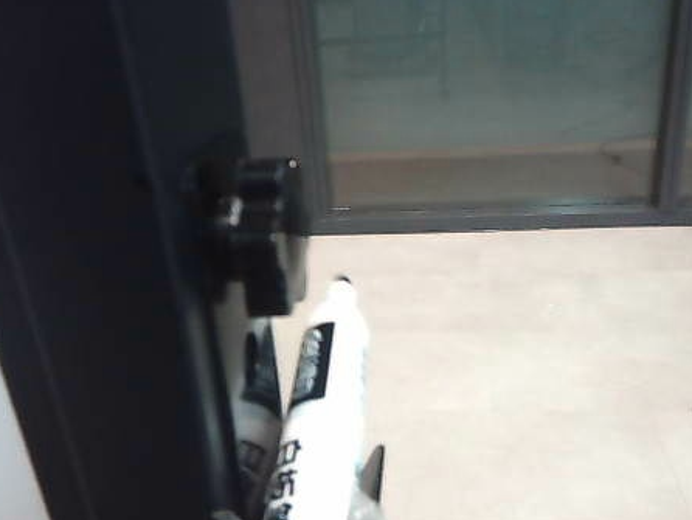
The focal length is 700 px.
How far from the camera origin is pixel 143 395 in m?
0.094

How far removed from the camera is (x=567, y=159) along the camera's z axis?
7.001 ft

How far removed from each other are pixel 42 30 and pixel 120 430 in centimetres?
5.3

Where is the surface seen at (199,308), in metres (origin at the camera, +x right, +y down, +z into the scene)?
(-0.019, 0.006, 0.089)

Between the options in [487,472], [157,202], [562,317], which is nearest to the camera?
[157,202]

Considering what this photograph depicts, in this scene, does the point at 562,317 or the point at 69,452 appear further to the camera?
the point at 562,317

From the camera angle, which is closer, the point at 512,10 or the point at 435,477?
the point at 435,477

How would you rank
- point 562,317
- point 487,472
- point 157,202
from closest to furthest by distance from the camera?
1. point 157,202
2. point 487,472
3. point 562,317

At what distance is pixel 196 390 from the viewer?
0.093 m

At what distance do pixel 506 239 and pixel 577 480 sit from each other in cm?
101.5

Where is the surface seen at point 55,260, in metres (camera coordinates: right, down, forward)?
(-0.035, 0.000, 0.086)

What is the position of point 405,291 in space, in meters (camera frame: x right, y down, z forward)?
(0.165, 0.086, 1.944)

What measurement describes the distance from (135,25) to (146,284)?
0.097ft

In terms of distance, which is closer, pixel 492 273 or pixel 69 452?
pixel 69 452

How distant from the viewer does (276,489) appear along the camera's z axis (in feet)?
0.377

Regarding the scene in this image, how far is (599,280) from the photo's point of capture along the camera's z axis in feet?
6.359

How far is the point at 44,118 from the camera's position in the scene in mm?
78

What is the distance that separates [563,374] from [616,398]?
123mm

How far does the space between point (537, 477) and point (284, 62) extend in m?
1.310

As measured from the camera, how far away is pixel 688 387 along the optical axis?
4.940 ft

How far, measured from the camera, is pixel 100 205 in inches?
3.21

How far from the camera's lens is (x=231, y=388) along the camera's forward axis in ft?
0.331
